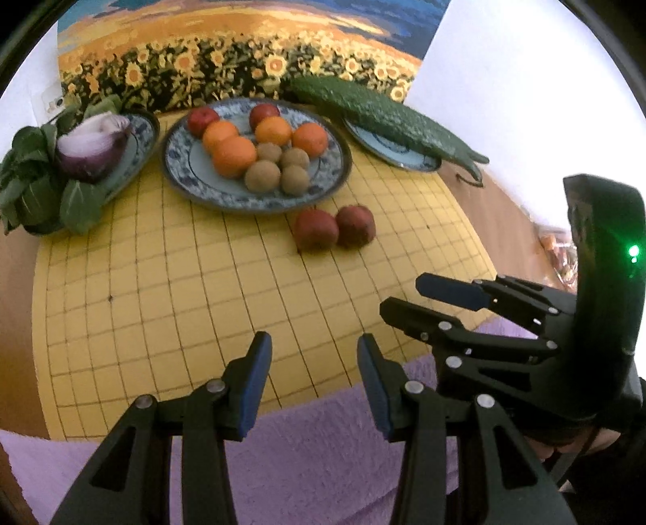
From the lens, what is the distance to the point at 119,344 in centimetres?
11.8

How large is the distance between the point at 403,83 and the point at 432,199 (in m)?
0.211

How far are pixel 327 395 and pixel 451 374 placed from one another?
8.4cm

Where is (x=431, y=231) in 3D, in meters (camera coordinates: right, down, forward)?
(0.122, -0.046, 0.231)

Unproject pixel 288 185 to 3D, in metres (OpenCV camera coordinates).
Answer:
(-0.017, -0.068, 0.176)

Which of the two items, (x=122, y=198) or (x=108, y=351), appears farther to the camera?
(x=122, y=198)

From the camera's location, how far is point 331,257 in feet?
0.606

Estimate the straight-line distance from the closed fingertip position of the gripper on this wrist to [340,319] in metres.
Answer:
0.041

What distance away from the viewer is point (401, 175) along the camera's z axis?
0.840ft

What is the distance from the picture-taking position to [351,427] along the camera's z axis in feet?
0.428

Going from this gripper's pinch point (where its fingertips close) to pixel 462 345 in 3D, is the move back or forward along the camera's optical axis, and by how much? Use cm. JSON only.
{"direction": "back", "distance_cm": 3.3}

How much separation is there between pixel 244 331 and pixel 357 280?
0.090 metres

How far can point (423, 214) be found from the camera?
23.8cm

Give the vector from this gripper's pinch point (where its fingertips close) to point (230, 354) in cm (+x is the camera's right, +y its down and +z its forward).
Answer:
(-4.9, 1.3, 0.8)

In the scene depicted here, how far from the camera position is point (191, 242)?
0.526 ft

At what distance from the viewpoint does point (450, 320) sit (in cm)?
11.6

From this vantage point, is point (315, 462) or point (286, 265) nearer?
point (315, 462)

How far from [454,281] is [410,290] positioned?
45 millimetres

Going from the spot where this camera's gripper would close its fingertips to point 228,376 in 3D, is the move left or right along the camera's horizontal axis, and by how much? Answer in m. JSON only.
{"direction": "left", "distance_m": 0.031}

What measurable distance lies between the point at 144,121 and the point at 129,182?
8.6 centimetres

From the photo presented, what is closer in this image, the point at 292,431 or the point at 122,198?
the point at 292,431

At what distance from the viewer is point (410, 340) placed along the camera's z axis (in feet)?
0.571

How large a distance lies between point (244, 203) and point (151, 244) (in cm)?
7.7

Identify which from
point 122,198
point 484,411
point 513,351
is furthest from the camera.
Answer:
point 122,198

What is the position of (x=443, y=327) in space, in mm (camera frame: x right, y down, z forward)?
(66, 26, 110)

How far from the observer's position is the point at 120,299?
12.9cm

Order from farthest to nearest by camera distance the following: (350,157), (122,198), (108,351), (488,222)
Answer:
1. (488,222)
2. (350,157)
3. (122,198)
4. (108,351)
